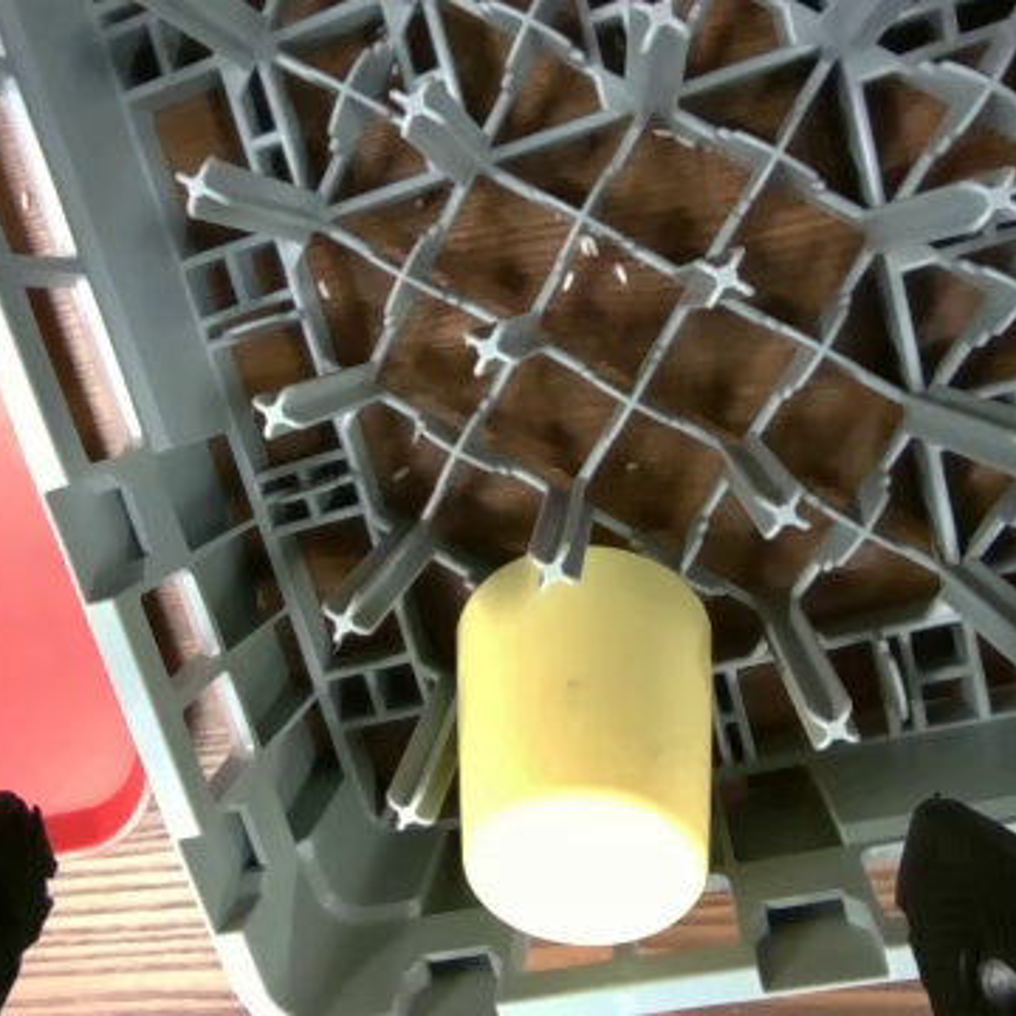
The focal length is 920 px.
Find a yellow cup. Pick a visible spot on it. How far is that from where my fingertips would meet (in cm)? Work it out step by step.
Where the fingertips would meet: at (466, 842), depth ≈ 9.5 cm
Yellow cup: at (582, 738), depth ≈ 20.8 cm
Ahead = object depth − fingertip depth = 20.8 − 9.5 = 11.3 cm
Right of the fingertips ≈ 2.6 cm
Down from the fingertips ≈ 1.8 cm
Distance = √(ahead² + right² + down²) = √(11.3² + 2.6² + 1.8²) = 11.7 cm
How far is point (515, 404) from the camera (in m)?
0.293
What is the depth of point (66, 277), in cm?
23.4
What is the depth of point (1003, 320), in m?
0.250
